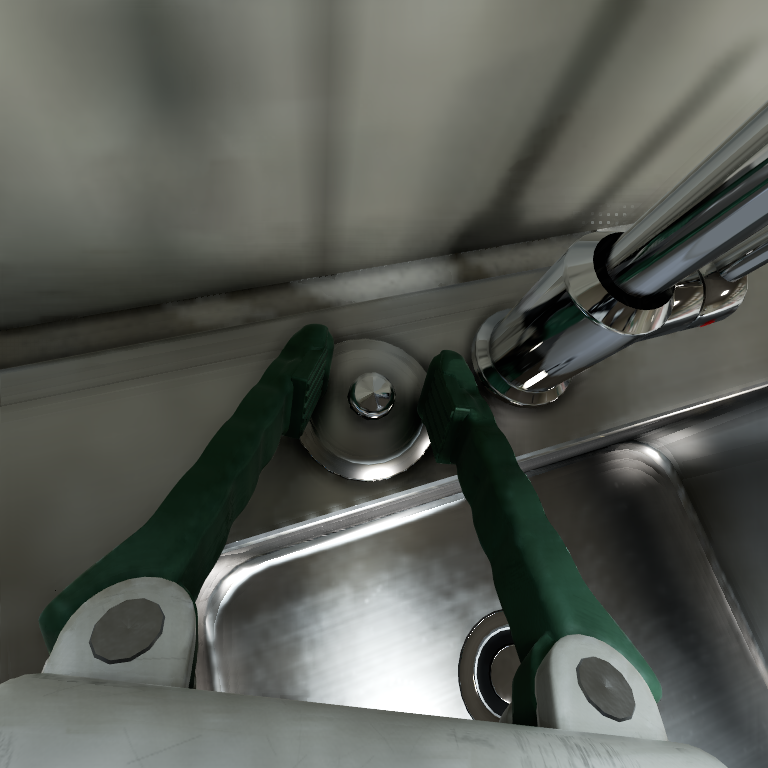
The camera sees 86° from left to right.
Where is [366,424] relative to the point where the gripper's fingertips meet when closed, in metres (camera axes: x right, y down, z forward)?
(-0.005, 0.022, 0.007)

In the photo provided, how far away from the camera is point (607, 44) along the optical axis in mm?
134

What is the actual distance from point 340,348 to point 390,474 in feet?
0.206

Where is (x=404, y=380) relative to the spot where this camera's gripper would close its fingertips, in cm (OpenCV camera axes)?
(1.2, 0.3, 1.7)

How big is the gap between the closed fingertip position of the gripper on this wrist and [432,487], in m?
0.060

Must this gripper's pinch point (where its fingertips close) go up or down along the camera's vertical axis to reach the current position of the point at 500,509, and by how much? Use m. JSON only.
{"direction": "down", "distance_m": 0.038}

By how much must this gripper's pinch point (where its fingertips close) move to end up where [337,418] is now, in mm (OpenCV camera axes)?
(-18, 20, 6)

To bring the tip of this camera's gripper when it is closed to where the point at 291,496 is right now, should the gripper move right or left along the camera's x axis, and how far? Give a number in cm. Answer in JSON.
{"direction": "left", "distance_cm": 3.7}

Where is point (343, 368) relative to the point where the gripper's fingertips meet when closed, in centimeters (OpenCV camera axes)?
(-1.6, -0.3, 1.4)

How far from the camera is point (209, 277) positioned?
189mm

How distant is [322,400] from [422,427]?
47 millimetres

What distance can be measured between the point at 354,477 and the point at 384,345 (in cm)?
6.4

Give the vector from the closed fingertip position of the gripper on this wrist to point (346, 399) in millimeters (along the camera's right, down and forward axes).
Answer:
(-14, 11, 9)

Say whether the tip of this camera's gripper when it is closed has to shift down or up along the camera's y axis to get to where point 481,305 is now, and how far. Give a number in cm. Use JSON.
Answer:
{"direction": "up", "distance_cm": 3.8}

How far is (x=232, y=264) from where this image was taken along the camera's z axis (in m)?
0.185

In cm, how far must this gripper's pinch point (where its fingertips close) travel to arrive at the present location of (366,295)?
5.7

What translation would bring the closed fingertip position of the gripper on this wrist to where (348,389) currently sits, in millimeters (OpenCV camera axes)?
(-13, 7, 11)

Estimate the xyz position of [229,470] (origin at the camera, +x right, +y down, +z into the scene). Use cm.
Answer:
(-3.7, 2.0, 9.8)

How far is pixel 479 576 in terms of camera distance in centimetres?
34.4

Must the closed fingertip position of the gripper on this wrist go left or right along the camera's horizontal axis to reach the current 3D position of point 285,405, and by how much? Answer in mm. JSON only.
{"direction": "left", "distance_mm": 30}
